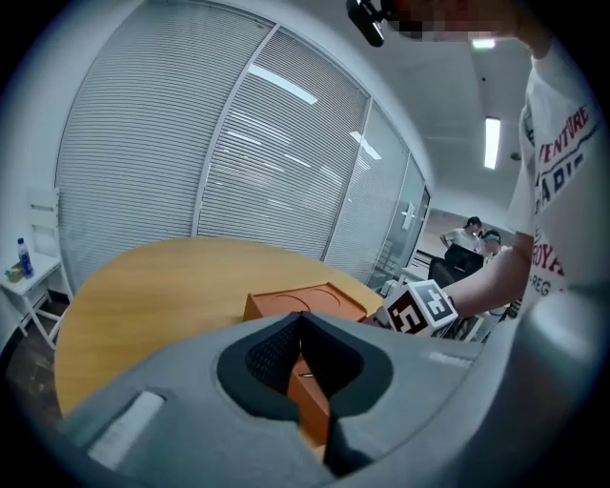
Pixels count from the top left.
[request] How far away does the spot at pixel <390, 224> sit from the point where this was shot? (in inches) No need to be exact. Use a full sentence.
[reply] Along the camera's viewing axis, the spot at pixel <390, 224> is 79 in out.
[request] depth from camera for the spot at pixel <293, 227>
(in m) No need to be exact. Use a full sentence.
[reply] In this image, the depth of the spot at pixel <293, 227> is roughly 1.14 m.
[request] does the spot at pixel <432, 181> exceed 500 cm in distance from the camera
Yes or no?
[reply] No
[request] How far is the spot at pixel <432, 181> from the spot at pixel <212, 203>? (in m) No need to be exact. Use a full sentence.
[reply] distance from the spot at pixel <432, 181> to the spot at pixel <212, 203> is roughly 4.30 m
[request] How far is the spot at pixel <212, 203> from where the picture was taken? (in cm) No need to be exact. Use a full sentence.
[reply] The estimated depth of the spot at pixel <212, 203> from the camera is 77 cm.
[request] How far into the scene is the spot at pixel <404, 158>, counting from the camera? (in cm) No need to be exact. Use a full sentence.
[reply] The depth of the spot at pixel <404, 158> is 171 cm.
